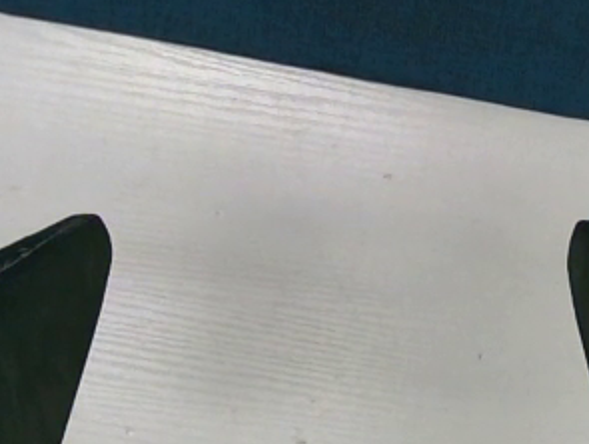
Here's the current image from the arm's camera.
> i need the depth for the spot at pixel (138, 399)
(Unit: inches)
13.7 inches
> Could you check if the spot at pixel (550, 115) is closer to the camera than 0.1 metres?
No
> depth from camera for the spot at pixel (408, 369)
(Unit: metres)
0.353 metres
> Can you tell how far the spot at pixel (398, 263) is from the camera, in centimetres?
34.6 centimetres
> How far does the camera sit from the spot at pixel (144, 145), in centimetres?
33.3 centimetres
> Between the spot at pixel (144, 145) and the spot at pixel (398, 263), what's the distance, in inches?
4.7 inches
